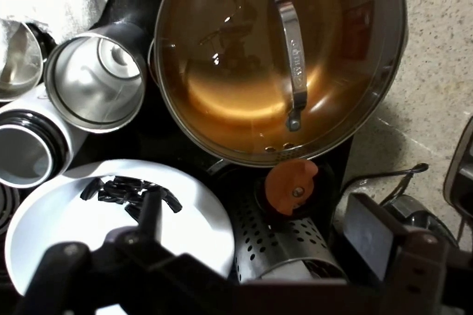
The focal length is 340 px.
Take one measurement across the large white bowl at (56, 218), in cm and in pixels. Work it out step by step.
Actual size ~ 26.6 cm
Edges: (7, 232), (226, 213)
Apparent size = sqrt((226 - 7)**2 + (232 - 213)**2) = 220 px
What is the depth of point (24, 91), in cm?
43.5
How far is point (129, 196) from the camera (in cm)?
52.5
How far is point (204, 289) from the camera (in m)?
0.084
